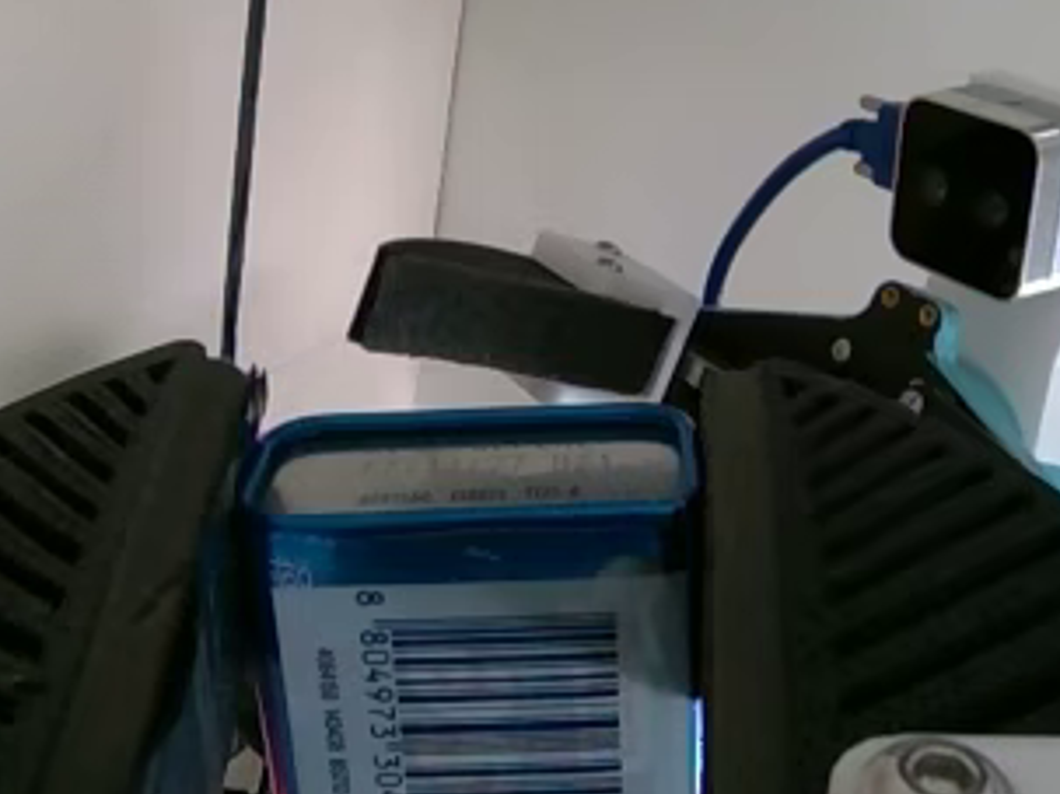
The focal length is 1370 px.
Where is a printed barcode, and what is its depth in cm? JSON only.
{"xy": [509, 701], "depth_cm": 11.0}
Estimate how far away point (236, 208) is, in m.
0.584
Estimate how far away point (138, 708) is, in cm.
8.1
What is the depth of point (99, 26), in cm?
45.9
